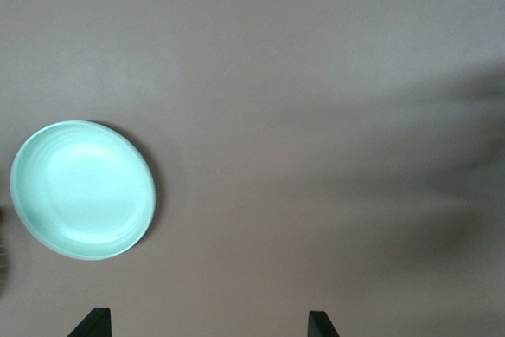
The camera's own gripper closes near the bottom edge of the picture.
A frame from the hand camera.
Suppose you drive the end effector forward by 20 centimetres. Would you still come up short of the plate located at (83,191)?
yes
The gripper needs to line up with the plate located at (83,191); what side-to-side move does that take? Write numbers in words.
left: twenty centimetres
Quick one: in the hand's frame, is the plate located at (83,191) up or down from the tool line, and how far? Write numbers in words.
up: five centimetres
